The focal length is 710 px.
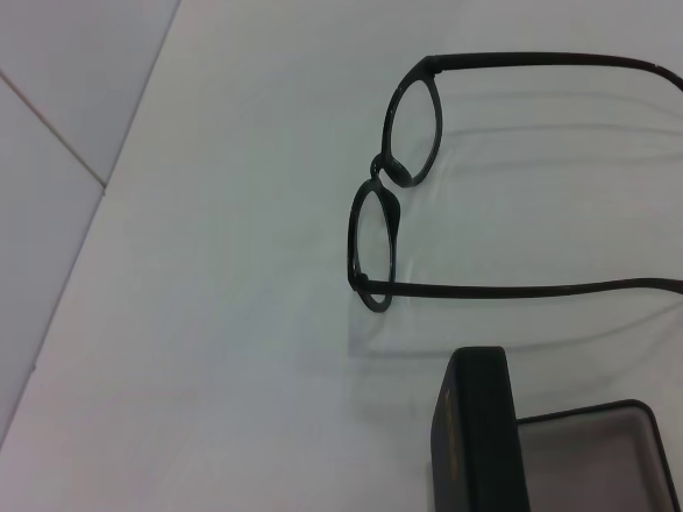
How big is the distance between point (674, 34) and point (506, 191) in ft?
0.423

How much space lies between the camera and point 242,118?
476 millimetres

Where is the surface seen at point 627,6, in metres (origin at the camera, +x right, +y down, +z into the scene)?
(0.163, -0.142, 0.409)

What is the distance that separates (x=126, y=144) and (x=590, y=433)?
0.372 meters

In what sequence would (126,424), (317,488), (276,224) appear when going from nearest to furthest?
(317,488) < (126,424) < (276,224)

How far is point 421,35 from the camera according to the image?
462mm

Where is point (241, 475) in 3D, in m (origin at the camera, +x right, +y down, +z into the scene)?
(-0.044, 0.097, 0.315)

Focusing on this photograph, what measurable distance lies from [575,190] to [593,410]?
11.8 cm

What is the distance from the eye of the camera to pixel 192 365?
1.189 feet

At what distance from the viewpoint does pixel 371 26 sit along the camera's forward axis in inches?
19.21

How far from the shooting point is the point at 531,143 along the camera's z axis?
37.2 cm

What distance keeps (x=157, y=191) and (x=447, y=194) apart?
0.196 metres

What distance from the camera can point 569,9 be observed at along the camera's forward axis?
0.424 m

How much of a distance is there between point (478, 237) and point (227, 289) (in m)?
0.138

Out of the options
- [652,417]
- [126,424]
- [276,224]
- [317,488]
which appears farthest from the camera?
[276,224]

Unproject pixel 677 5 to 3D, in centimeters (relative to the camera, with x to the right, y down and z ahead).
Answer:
(18.5, -13.8, 39.4)

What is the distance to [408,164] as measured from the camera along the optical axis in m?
0.395

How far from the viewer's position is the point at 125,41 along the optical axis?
525 millimetres

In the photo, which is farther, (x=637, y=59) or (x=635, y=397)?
(x=637, y=59)

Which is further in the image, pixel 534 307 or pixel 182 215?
pixel 182 215

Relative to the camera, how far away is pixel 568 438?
0.866 feet

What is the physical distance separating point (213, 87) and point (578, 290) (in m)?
0.311

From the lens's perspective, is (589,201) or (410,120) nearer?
(589,201)
